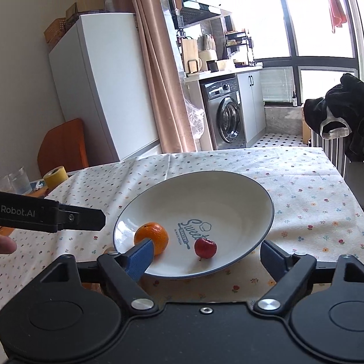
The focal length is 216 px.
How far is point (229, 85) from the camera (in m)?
1.84
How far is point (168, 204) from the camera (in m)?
0.34
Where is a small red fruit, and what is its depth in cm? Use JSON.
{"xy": [205, 247], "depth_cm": 23.1}
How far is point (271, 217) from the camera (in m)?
0.23
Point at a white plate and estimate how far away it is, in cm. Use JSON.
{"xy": [243, 184], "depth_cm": 31.1}
